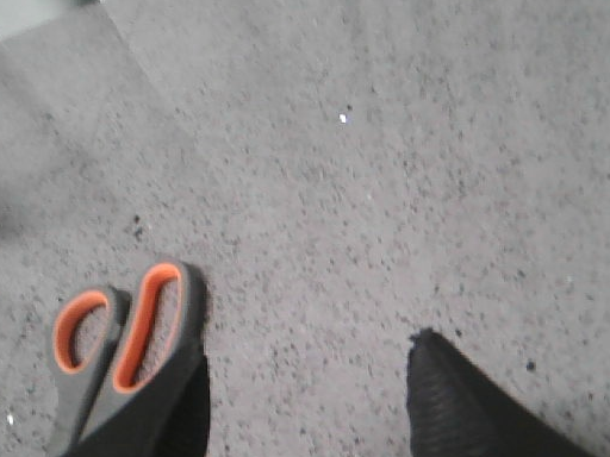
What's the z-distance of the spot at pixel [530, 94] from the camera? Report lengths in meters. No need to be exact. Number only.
0.28
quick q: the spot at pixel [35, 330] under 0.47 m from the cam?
Yes
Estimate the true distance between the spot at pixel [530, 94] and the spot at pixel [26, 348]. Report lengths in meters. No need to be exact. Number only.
0.28
